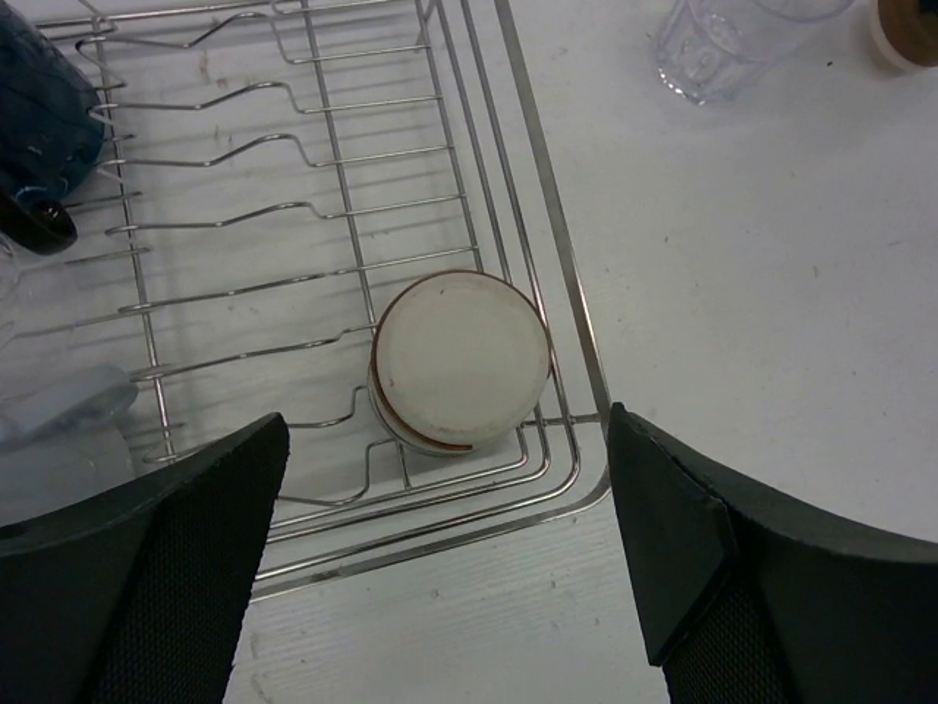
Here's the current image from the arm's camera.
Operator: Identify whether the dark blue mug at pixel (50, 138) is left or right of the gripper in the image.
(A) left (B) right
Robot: (A) left
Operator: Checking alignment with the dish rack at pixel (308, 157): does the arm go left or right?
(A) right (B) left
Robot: (B) left
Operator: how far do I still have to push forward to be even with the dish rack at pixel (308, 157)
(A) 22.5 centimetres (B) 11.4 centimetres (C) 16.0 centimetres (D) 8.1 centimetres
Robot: (A) 22.5 centimetres
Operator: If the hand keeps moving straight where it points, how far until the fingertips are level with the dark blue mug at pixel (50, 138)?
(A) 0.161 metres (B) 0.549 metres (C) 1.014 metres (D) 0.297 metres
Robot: (A) 0.161 metres
